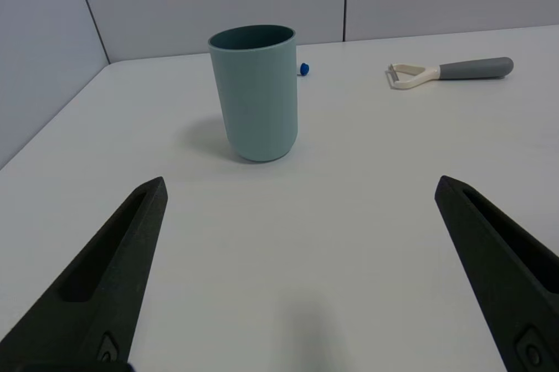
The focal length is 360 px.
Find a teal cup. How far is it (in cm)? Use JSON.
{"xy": [255, 91], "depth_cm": 28.5}
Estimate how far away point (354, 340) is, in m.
0.197
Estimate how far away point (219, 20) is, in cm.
57.6
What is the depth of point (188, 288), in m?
0.234
